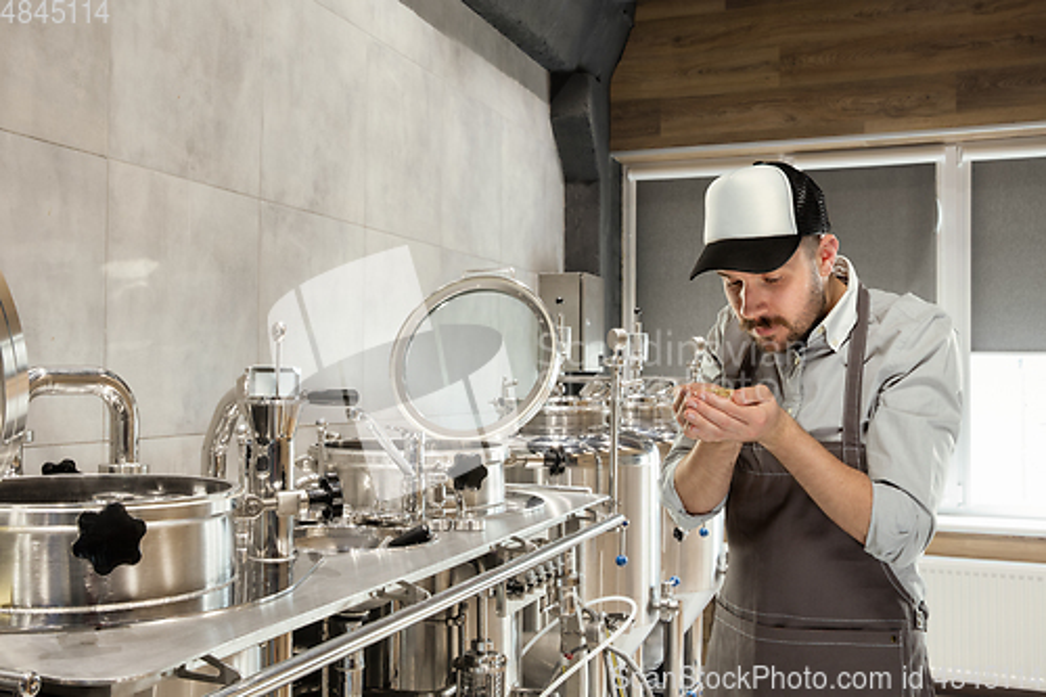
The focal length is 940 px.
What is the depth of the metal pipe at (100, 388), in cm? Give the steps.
Edges: (30, 401), (136, 401)
True size ≈ 15.2 cm
Size in pixels = 136 - 30 = 106 px
Depth = focal length × true size / size in pixels = 940 × 15.2 / 106 = 134.8 cm
